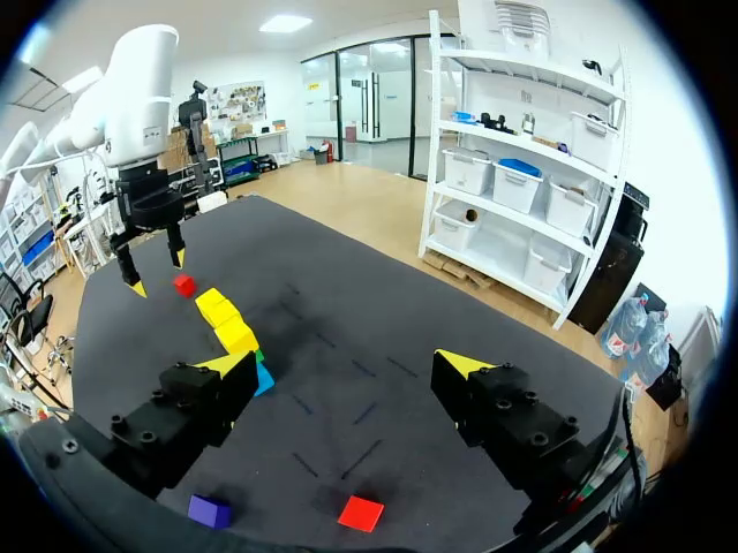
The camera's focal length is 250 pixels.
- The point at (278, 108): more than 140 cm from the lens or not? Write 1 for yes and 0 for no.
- 1
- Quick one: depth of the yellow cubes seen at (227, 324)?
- 21.9 cm
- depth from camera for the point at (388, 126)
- 326.2 cm
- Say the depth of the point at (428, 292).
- 38.6 cm
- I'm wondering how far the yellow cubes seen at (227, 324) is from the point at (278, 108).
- 453.1 cm
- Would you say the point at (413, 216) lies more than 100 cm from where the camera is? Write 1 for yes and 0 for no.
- 1
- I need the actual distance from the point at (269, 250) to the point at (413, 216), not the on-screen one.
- 207.8 cm
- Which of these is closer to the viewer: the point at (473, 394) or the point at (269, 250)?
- The point at (473, 394)
